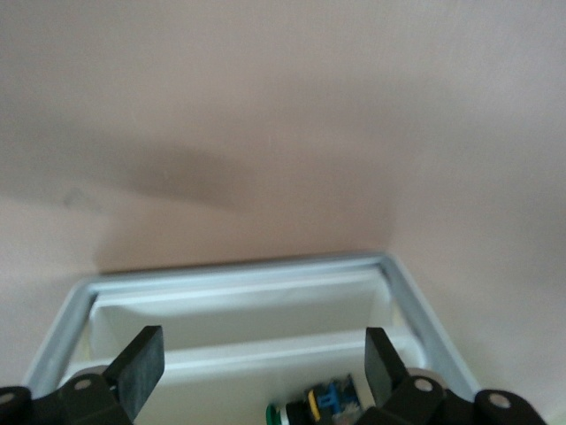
For this photo, is the open white drawer at (240, 270) or point (338, 121) closer to the camera?

point (338, 121)

which is nearer, the green-capped button at (296, 413) or point (499, 297)

the green-capped button at (296, 413)

Assess if point (422, 343) is at a larger distance from the camera than point (121, 308).

no

